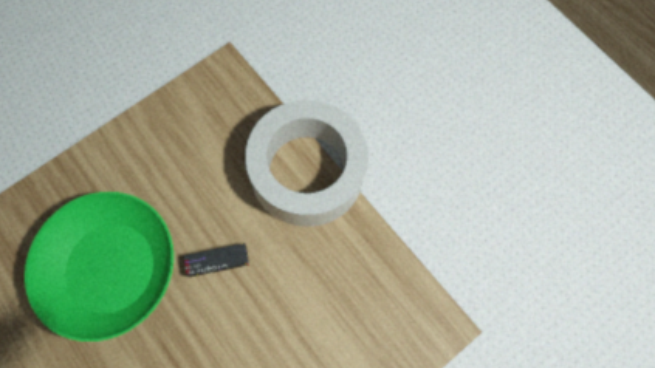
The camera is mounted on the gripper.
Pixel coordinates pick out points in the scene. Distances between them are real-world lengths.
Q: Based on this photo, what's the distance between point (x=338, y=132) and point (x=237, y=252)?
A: 5.8in.
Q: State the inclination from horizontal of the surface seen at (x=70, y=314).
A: 44 degrees.
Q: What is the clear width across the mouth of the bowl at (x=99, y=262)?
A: 5.1in.
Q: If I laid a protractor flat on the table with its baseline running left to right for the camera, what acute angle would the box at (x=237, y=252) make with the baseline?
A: 13 degrees.
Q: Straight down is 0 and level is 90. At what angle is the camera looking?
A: 18 degrees.
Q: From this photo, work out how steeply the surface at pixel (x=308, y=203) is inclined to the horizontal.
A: 0 degrees.
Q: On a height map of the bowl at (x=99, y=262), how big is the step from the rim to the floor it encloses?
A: 1.0in.
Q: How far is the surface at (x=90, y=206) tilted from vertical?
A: 40 degrees.
